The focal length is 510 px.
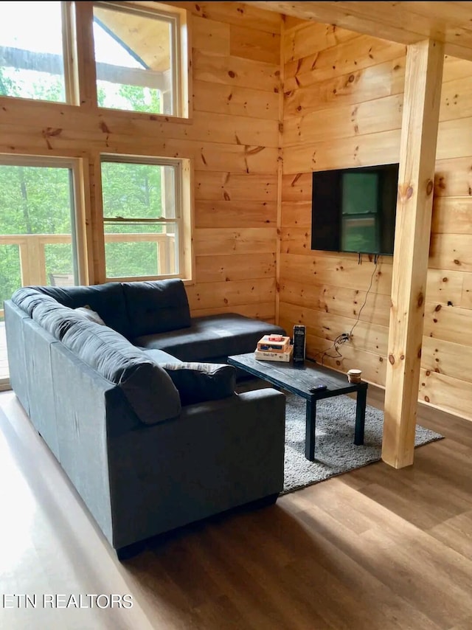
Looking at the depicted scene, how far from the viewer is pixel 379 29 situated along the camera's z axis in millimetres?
2070

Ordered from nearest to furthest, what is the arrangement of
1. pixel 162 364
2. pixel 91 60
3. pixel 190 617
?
pixel 190 617 < pixel 162 364 < pixel 91 60

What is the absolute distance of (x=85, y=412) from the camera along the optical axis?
217 cm

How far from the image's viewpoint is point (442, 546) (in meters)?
2.24

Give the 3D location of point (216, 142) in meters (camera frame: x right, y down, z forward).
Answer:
(-0.18, -1.61, 4.74)

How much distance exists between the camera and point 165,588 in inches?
77.6

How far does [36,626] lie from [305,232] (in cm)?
386

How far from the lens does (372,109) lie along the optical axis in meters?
4.04

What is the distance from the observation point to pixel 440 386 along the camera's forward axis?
3.74 meters

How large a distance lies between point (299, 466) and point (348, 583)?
921 mm

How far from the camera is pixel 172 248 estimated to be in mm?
4836

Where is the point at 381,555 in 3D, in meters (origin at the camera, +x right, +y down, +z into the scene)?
(0.62, 1.03, 2.17)

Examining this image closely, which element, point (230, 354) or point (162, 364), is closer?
point (162, 364)

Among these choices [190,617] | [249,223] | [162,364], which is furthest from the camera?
[249,223]

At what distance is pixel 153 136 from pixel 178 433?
10.2ft

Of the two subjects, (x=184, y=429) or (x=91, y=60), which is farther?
(x=91, y=60)

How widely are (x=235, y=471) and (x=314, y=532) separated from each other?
0.45 meters

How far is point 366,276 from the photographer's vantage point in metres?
4.25

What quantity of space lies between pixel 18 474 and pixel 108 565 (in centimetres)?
99

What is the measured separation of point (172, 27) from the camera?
4438 mm

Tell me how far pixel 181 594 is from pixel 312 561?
0.56m

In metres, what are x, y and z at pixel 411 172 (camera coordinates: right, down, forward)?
(0.89, -0.72, 2.57)

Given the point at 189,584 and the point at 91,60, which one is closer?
the point at 189,584
